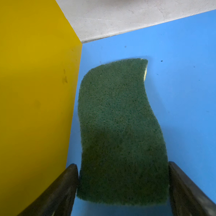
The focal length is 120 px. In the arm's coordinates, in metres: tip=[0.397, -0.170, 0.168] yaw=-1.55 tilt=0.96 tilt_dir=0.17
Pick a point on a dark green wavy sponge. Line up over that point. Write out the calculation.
Dark green wavy sponge: at (117, 121)
Spot straight below the gripper: (121, 171)
Offset right in the picture ≈ -0.001 m
Offset up in the picture ≈ 0.037 m
Picture right, in the arm's axes = (cos(yaw), sin(yaw)) = (cos(-1.55), sin(-1.55)) = (0.021, -1.000)
Picture up, in the arm's axes = (-sin(yaw), cos(yaw)) = (1.000, 0.021)
Move = offset right × picture right + offset up × picture up = -0.001 × (0.021, -1.000) + 0.037 × (1.000, 0.021) = (0.037, 0.002) m
Target = tip + move = (0.397, -0.170) + (0.037, 0.002) = (0.434, -0.168) m
Length of the move = √(0.037² + 0.002²) = 0.037 m
Already lined up (within 0.02 m)? 0.037 ≥ 0.02, so no
